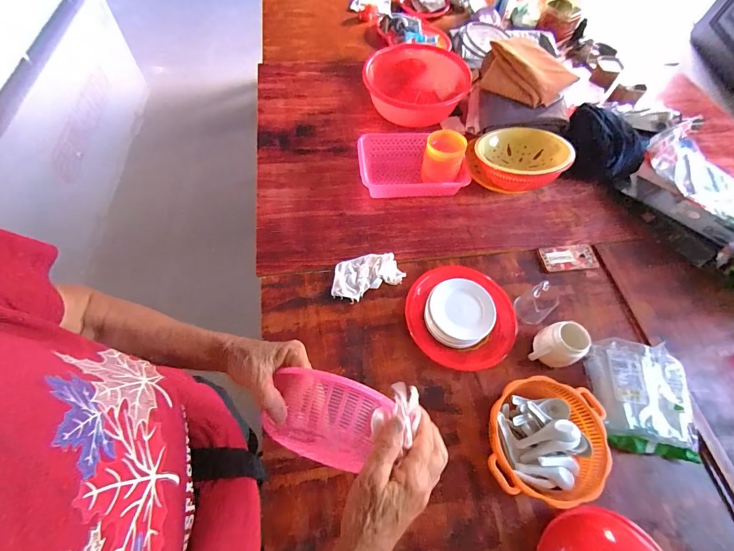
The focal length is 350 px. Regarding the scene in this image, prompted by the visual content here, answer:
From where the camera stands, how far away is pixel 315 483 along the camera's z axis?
0.65 meters

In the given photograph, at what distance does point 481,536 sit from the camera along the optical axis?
60.6 centimetres

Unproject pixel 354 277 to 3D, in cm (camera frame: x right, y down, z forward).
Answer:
(-3.1, 0.4, 86.4)

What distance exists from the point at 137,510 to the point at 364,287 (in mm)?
648

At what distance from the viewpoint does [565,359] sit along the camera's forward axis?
73.4 cm

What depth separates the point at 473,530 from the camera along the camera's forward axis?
613 mm

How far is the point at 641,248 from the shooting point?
96.1cm

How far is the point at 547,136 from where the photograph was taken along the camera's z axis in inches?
39.45

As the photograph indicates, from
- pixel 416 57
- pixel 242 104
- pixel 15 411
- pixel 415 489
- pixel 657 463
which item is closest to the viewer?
pixel 15 411

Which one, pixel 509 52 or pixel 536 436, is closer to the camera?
pixel 536 436

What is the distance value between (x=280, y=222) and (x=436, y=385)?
1.906 feet

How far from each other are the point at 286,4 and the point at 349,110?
748 millimetres

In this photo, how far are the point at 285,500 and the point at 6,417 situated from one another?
55.9 cm

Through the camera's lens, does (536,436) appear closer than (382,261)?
Yes

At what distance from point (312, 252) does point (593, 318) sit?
28.45 inches

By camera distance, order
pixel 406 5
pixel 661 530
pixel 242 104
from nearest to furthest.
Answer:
pixel 661 530 < pixel 406 5 < pixel 242 104

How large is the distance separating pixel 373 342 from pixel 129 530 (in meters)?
0.60

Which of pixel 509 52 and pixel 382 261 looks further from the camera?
pixel 509 52

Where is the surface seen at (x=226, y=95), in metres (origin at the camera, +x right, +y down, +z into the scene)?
(-0.848, -1.081, 2.098)

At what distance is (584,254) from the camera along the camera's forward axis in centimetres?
94.8

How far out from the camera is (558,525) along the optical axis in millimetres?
632

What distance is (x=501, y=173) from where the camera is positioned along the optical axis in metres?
0.95

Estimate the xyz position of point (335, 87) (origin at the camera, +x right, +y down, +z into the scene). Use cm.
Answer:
(-11.7, -69.2, 128.3)
